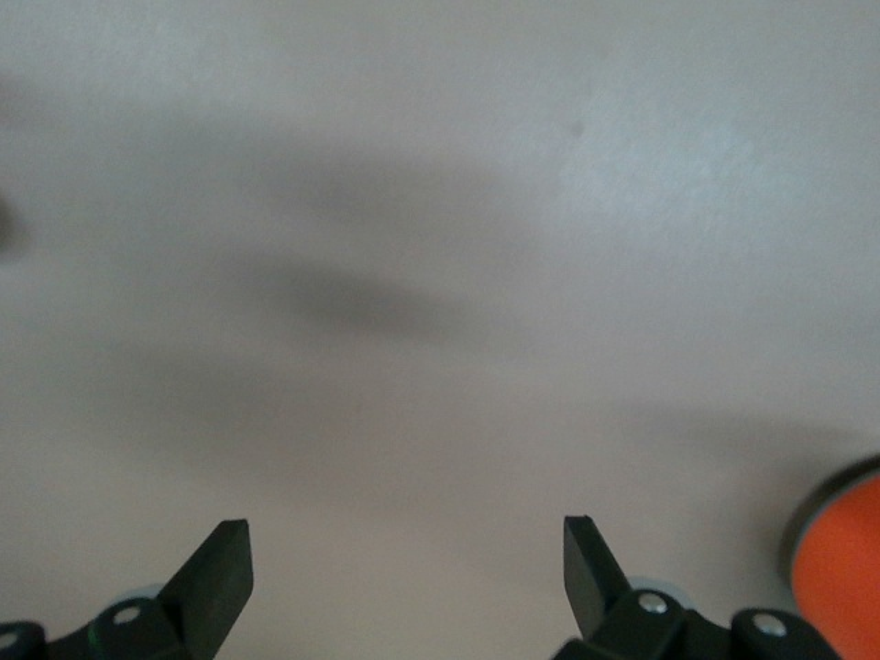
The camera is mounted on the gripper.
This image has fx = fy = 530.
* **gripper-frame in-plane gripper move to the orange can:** Right: 279mm, down: 116mm
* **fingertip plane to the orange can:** 185mm
